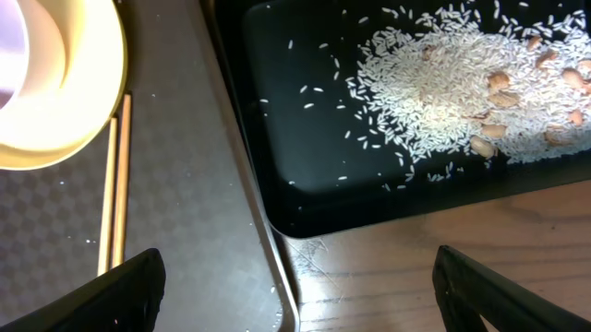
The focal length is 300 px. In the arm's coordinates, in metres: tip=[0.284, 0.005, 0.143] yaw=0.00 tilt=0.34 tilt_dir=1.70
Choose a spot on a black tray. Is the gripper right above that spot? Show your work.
Black tray: pixel (302, 153)
Where the gripper would land: (301, 190)
Offset right in the image: about 0.000 m
Offset up in the image: about 0.030 m
Image right, in the arm's axes = (cos(yaw), sin(yaw)) = (cos(0.00), sin(0.00)) = (1.000, 0.000)
Image up, in the arm's axes = (-sin(yaw), cos(yaw)) = (0.000, 1.000)
Move = offset right * image right + offset up * image up = 0.000 * (1.000, 0.000) + 0.030 * (0.000, 1.000) = (0.000, 0.030) m
Target = tip + move = (0.284, 0.005) + (0.000, 0.030) = (0.284, 0.035) m
Distance to move = sqrt(0.000^2 + 0.030^2) = 0.030 m
Lined up (within 0.02 m)? 0.030 >= 0.02, so no
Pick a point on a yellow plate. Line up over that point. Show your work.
Yellow plate: pixel (50, 128)
Where the gripper would land: (301, 190)
Offset right in the image: about -0.212 m
Offset up in the image: about 0.048 m
Image right, in the arm's axes = (cos(yaw), sin(yaw)) = (cos(0.00), sin(0.00)) = (1.000, 0.000)
Image up, in the arm's axes = (-sin(yaw), cos(yaw)) = (0.000, 1.000)
Move = offset right * image right + offset up * image up = -0.212 * (1.000, 0.000) + 0.048 * (0.000, 1.000) = (-0.212, 0.048) m
Target = tip + move = (0.284, 0.005) + (-0.212, 0.048) = (0.072, 0.053) m
Distance to move = sqrt((-0.212)^2 + 0.048^2) = 0.217 m
Lined up already (within 0.02 m)? 0.217 >= 0.02, so no
